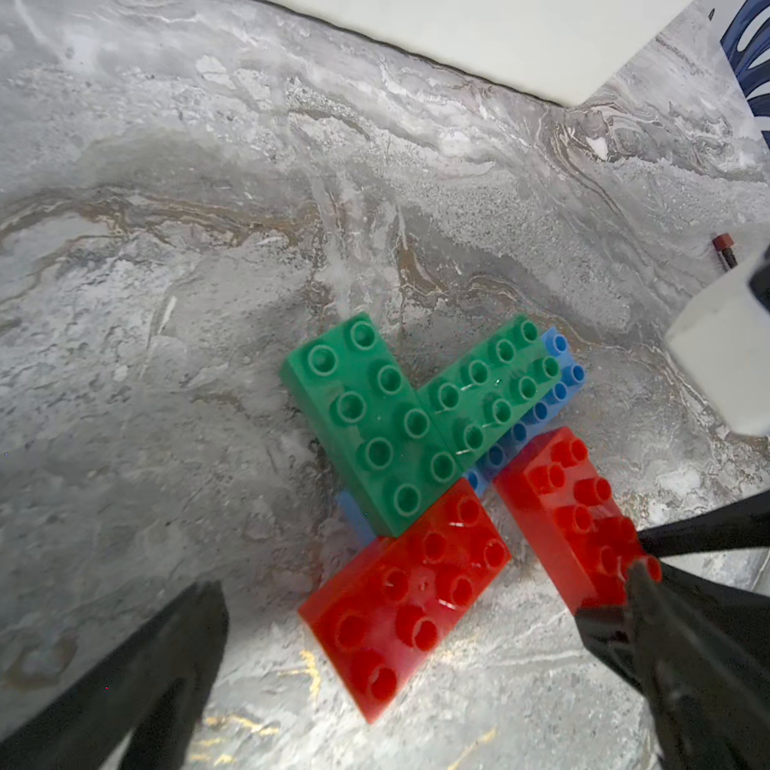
Query: Robot, how far forward along the approach axis is the scattered lego at [554, 490] from your fingertips? No need to be exact.
Result: 6 cm
Query: Need to align with the green brick at [357, 399]: what's my horizontal and vertical correction? No need to be exact.
Result: Left by 2 cm, up by 2 cm
Query: Tell me whether the scattered lego at [554, 490] is left or right of the end effector.
Result: Right
Query: Determine if the end effector, advanced 13 cm along its pointing direction, would still be short of the green brick at [357, 399]. Reply YES or NO.
Result: NO
